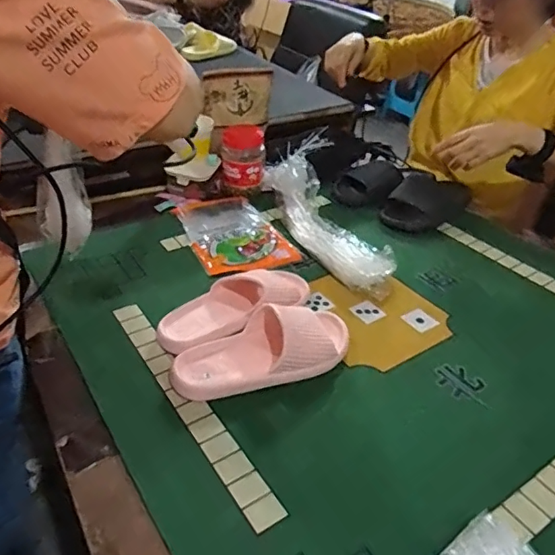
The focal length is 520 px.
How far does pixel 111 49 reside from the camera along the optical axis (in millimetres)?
388

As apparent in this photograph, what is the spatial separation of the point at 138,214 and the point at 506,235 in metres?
0.73

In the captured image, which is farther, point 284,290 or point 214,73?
point 214,73

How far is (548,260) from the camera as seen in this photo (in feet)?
3.26

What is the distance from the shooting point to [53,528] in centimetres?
106.6

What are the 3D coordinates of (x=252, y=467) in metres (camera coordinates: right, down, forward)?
(-0.030, 0.211, 0.603)

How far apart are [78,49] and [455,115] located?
3.409 feet

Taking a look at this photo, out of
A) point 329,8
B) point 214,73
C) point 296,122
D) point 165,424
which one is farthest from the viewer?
point 329,8

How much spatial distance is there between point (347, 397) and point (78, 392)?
1.131ft

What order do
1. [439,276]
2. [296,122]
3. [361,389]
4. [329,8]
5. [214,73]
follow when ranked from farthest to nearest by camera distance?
1. [329,8]
2. [296,122]
3. [214,73]
4. [439,276]
5. [361,389]

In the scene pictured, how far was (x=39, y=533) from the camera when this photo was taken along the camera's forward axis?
1.06 meters

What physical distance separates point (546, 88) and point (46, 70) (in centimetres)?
105.6

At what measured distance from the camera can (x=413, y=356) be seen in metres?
0.78

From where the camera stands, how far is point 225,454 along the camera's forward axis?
614mm

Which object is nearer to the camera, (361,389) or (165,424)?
(165,424)

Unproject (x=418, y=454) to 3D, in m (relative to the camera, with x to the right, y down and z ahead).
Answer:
(0.160, 0.201, 0.634)

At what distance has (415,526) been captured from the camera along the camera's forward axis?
0.55 m

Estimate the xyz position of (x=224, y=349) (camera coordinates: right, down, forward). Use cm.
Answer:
(-7.5, 9.7, 72.0)

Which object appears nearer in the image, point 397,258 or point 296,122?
point 397,258

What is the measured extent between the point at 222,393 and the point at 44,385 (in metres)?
0.23

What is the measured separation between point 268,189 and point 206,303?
0.41m

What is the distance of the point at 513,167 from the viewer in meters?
1.04

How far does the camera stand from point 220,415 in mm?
656
